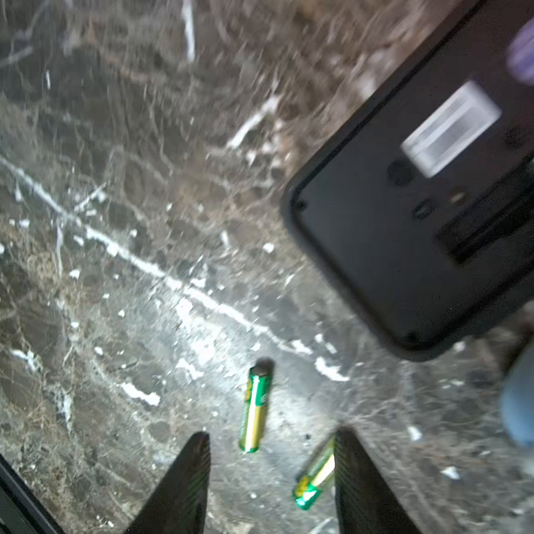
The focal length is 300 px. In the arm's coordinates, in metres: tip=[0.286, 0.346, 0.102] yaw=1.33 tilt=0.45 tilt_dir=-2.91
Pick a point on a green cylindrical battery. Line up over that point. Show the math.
Green cylindrical battery: at (260, 375)
Where the gripper would land: (303, 353)
Offset right in the picture ~ -0.026 m
Offset up in the picture ~ -0.013 m
Picture right, in the arm's axes = (cos(yaw), sin(yaw)) = (cos(1.33), sin(1.33)) = (0.238, 0.971)
Picture up, in the arm's axes = (-sin(yaw), cos(yaw)) = (-0.971, 0.238)
Move = offset right * picture right + offset up * picture up = -0.026 * (0.238, 0.971) + (-0.013) * (-0.971, 0.238) = (0.006, -0.028) m
New position = tip + move = (0.286, 0.346) + (0.006, -0.028) = (0.292, 0.318) m
Distance to move = sqrt(0.006**2 + (-0.028)**2) = 0.029 m
Lined up before moving (within 0.02 m)? 0.029 >= 0.02, so no
